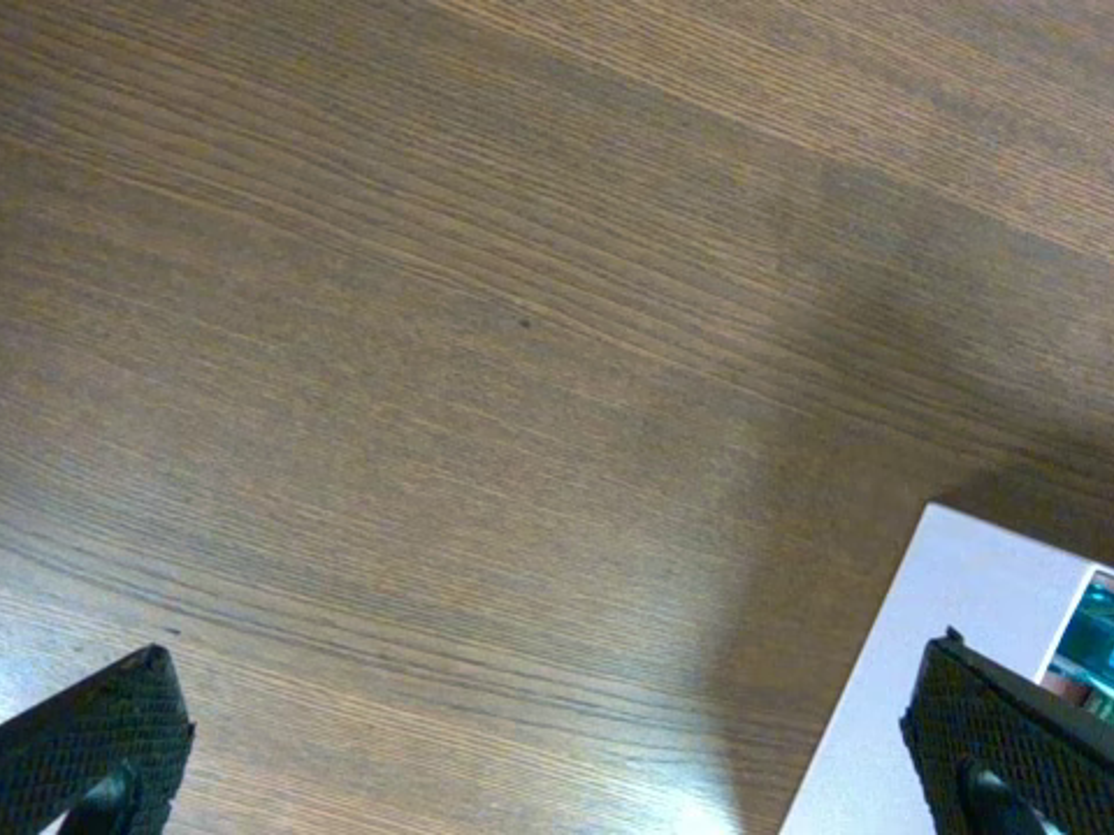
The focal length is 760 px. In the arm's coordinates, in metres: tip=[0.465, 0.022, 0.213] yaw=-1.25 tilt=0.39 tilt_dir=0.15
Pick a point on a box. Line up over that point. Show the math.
Box: pixel (994, 583)
Where the gripper would land: (515, 461)
Error right in the image ≈ 0.175 m
Error up in the image ≈ -0.037 m
Image right, in the arm's axes = (cos(yaw), sin(yaw)) = (cos(-1.25), sin(-1.25)) = (0.315, -0.949)
Image up, in the arm's axes = (-sin(yaw), cos(yaw)) = (0.949, 0.315)
Move = error right × image right + error up × image up = 0.175 × (0.315, -0.949) + (-0.037) × (0.949, 0.315) = (0.020, -0.178) m
Target = tip + move = (0.465, 0.022) + (0.020, -0.178) = (0.485, -0.156) m
Length of the move = √(0.020² + (-0.178)²) = 0.179 m
Lined up already (within 0.02 m)? 0.179 ≥ 0.02, so no
